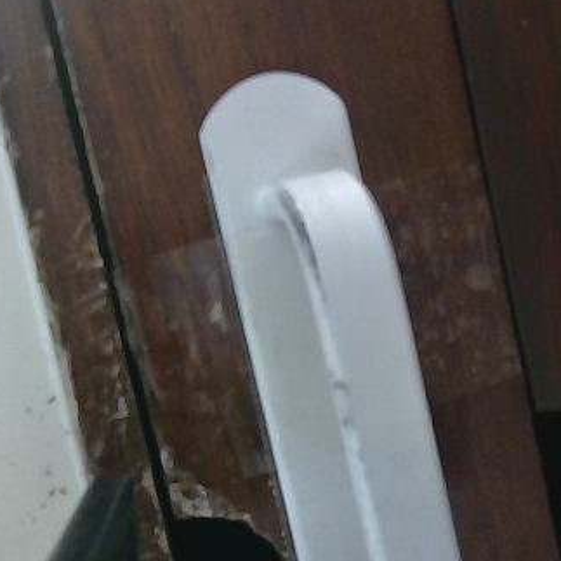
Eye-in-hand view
[INFO] the white bar handle at pixel (x=304, y=233) from gripper fingertips: 5.5 cm
